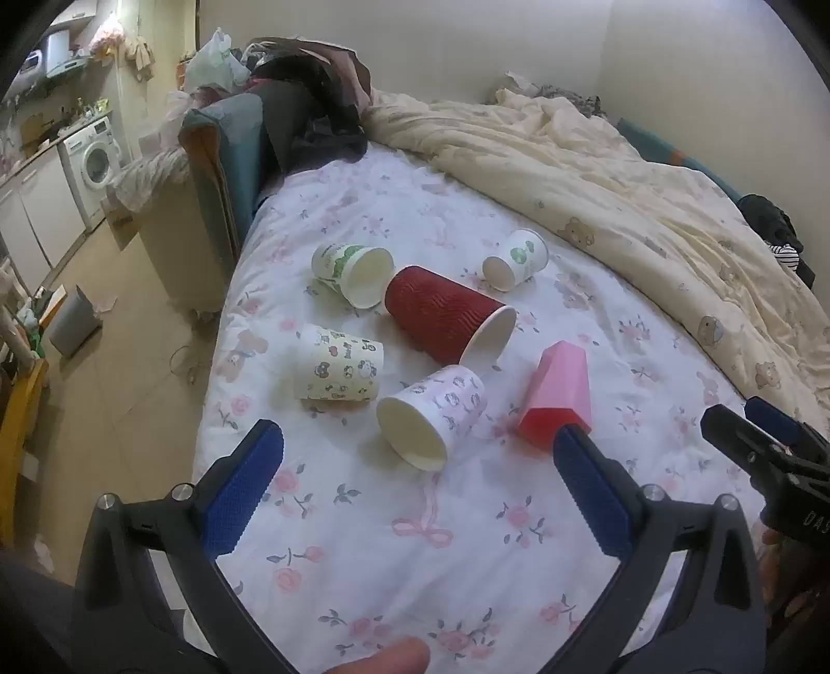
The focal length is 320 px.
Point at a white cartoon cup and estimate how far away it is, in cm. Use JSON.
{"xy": [337, 368], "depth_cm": 24.7}
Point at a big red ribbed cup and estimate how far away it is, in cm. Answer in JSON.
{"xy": [441, 316], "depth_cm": 28.8}
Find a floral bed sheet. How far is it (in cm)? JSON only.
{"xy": [415, 518], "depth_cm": 22.0}
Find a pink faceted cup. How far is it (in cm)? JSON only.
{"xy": [560, 394], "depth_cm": 24.9}
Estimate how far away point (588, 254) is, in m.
0.497
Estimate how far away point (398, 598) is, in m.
0.173
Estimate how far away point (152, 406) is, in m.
0.705
